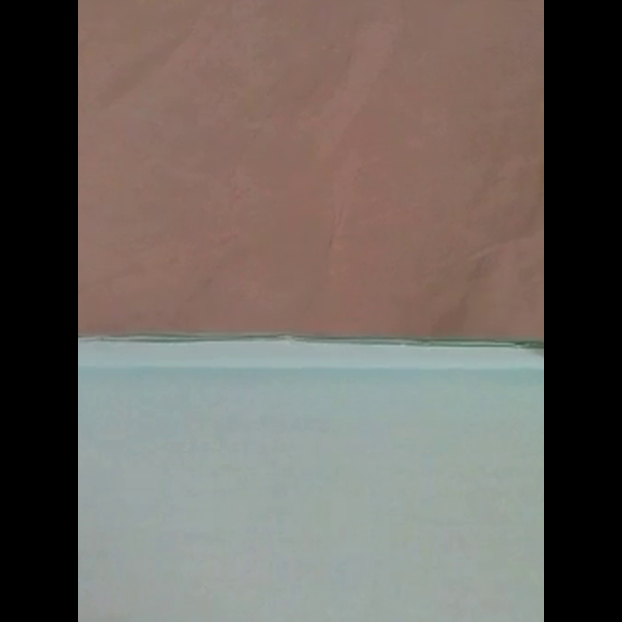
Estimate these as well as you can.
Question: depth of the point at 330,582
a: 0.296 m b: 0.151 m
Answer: b

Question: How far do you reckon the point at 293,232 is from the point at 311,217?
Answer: 0.007 m

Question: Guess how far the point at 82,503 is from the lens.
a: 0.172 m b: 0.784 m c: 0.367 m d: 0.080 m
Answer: a

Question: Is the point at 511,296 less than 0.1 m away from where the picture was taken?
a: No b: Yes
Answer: a

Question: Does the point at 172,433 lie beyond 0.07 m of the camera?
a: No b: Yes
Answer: b

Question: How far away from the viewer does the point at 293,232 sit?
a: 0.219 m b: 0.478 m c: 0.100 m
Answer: a

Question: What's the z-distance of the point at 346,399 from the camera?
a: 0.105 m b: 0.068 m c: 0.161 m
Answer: c

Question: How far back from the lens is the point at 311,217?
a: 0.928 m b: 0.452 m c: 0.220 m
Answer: c

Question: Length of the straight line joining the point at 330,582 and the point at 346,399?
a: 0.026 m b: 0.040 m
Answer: b

